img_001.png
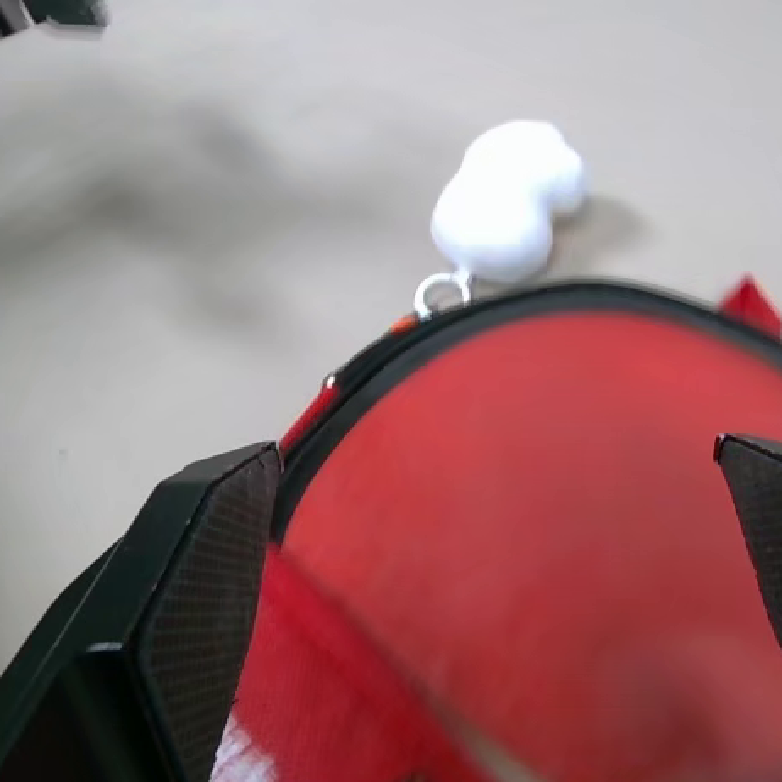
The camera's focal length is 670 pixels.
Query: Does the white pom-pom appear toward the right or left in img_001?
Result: right
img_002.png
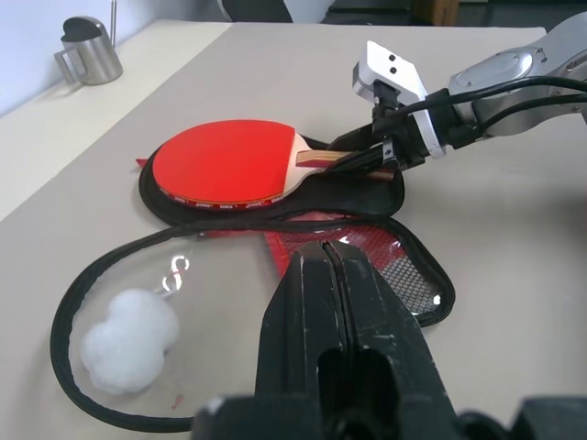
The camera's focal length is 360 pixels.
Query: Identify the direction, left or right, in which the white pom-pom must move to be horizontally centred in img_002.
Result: right
